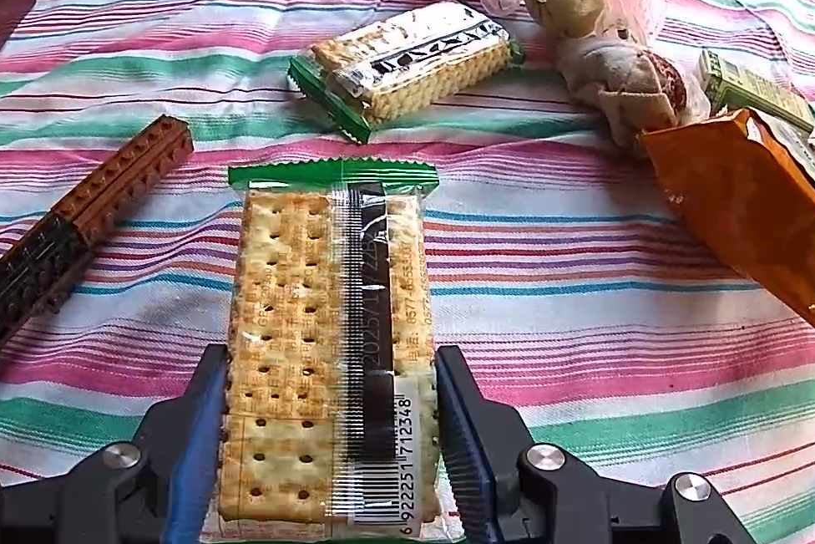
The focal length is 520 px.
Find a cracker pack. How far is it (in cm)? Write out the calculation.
Pixel: (323, 330)
Edges: (227, 346), (433, 355)
Size in the image = sqrt((433 - 227)^2 + (355 - 346)^2) = 206 px
True size: about 4.6 cm
Distance = focal length * true size / size in the image = 520 * 4.6 / 206 = 11.6 cm
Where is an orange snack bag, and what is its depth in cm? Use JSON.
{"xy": [758, 211], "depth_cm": 13.3}
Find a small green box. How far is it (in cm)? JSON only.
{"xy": [751, 86], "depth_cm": 18.6}
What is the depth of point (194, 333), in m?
0.157
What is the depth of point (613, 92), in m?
0.184
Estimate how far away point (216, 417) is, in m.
0.099
